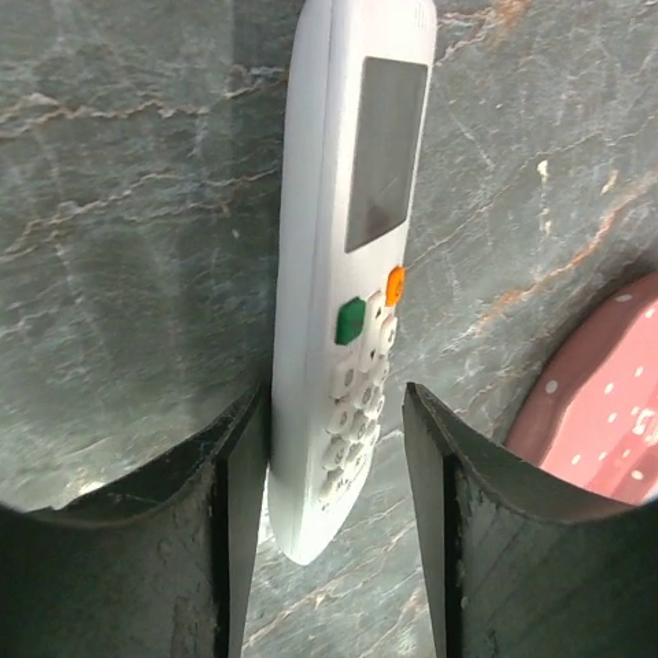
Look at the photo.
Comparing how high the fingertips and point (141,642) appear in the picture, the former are higher.
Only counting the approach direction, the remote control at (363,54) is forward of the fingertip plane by 1.9 centimetres.
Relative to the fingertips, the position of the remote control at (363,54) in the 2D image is higher.
